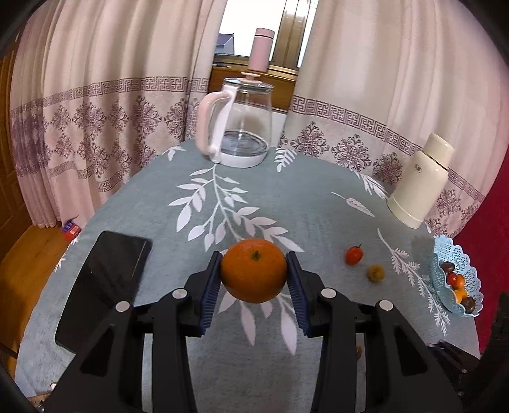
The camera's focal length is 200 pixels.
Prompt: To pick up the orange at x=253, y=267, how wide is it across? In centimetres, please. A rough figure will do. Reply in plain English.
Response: The real-world width of the orange at x=253, y=267 is close to 4 centimetres.

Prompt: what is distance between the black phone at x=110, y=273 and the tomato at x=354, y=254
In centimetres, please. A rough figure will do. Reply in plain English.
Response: The distance separating the black phone at x=110, y=273 and the tomato at x=354, y=254 is roughly 32 centimetres.

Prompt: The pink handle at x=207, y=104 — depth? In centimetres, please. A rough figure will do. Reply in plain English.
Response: The distance between the camera and the pink handle at x=207, y=104 comes out to 31 centimetres.

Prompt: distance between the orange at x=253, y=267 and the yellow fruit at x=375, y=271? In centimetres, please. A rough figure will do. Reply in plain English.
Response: The distance separating the orange at x=253, y=267 and the yellow fruit at x=375, y=271 is roughly 23 centimetres.

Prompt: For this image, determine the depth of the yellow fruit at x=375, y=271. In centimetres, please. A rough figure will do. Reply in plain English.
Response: The distance from the camera to the yellow fruit at x=375, y=271 is 24 centimetres.

